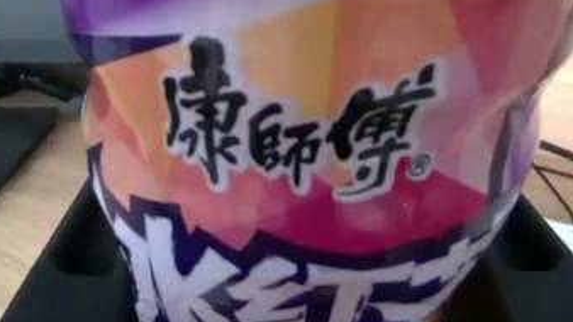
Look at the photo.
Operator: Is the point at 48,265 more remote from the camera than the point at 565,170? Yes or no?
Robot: No
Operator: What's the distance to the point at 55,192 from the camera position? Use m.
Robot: 0.401
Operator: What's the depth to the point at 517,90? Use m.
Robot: 0.062
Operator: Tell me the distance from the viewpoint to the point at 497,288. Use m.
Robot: 0.079
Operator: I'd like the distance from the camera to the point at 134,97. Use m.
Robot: 0.059
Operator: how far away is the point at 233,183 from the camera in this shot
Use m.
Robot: 0.061
